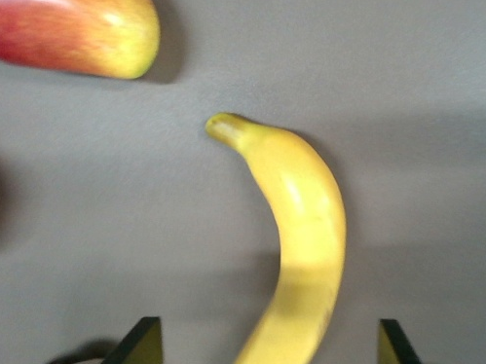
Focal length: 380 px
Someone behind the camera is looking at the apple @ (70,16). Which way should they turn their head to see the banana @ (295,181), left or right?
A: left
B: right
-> B
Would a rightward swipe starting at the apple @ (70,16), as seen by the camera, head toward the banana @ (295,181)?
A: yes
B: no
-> A
